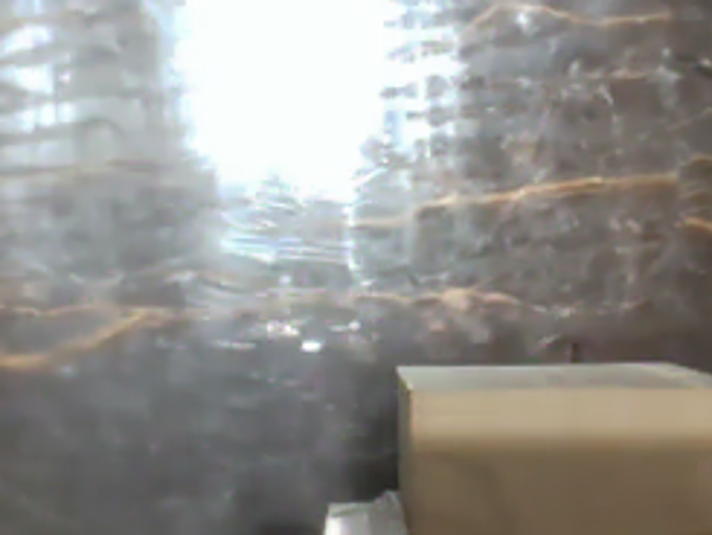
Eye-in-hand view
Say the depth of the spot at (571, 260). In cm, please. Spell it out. Thirty-four centimetres.
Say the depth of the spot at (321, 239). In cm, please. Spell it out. Thirty-four centimetres.
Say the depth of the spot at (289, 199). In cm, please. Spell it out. Thirty-four centimetres.
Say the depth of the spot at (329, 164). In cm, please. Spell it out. Thirty-four centimetres.
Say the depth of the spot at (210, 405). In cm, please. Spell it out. Thirty-four centimetres.
